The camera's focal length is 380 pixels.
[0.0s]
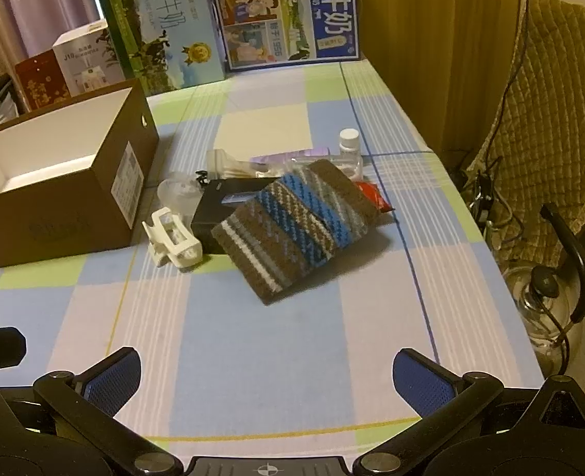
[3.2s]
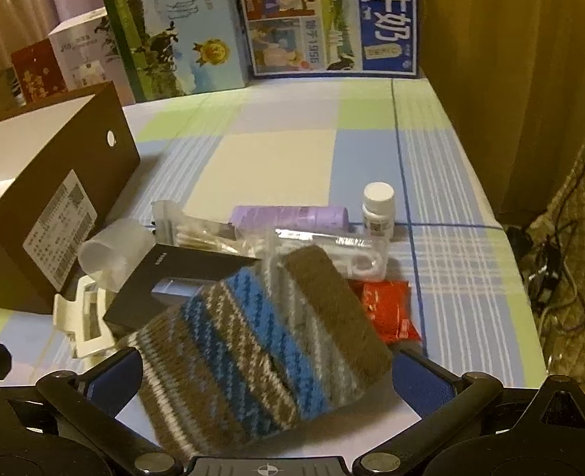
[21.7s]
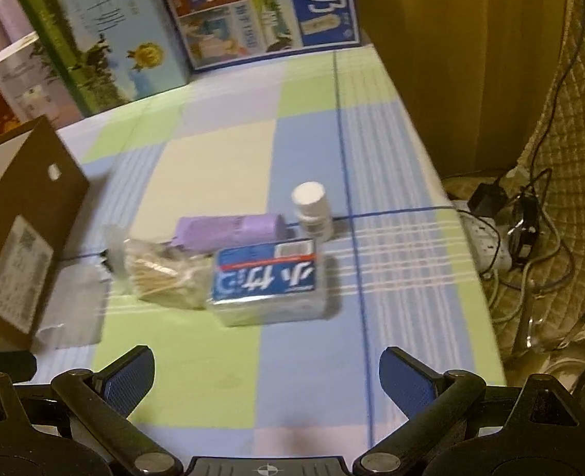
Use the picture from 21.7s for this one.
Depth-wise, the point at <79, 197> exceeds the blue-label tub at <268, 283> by 156 millimeters.
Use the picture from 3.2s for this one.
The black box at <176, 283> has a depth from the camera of 251 millimeters.
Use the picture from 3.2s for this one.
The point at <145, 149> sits 488 millimeters from the camera.
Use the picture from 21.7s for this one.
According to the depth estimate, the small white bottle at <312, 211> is 293 millimeters from the camera.
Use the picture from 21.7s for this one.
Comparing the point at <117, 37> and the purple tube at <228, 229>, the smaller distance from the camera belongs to the purple tube at <228, 229>.
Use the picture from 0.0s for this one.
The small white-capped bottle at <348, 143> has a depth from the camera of 467 millimeters.
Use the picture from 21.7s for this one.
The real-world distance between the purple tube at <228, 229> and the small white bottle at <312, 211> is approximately 74 millimeters.
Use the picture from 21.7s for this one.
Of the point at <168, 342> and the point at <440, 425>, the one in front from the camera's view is the point at <440, 425>.
